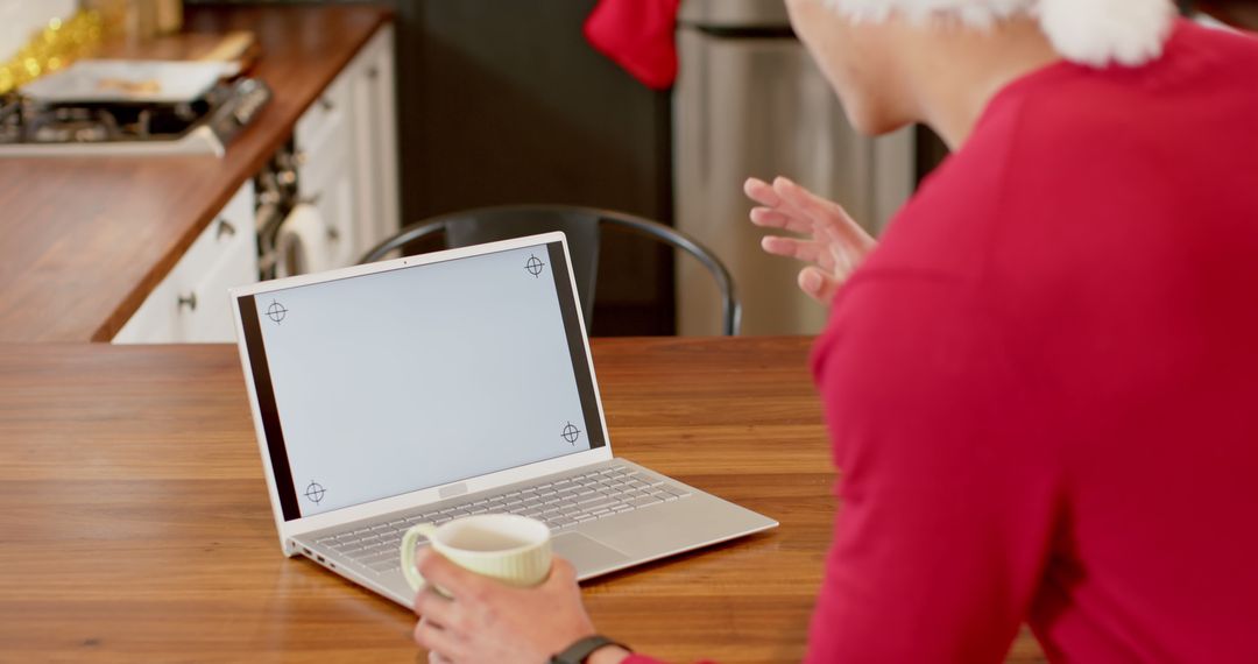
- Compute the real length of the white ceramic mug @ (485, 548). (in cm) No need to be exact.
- 12 cm.
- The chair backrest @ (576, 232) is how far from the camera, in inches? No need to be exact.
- 121 in.
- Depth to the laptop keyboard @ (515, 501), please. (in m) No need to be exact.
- 2.20 m.
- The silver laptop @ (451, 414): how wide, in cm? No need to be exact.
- 34 cm.
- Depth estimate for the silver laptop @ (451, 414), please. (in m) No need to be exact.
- 2.21 m.
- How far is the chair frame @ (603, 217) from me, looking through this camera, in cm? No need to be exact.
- 309 cm.
